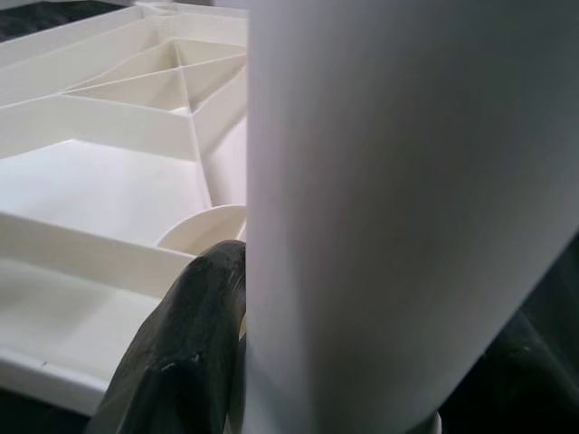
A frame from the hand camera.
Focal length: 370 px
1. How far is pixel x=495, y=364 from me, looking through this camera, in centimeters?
Close to 5.8cm.
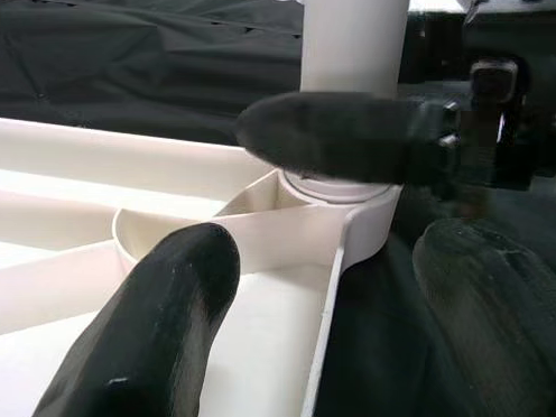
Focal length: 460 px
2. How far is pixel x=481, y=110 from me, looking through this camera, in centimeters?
Close to 12.8cm.
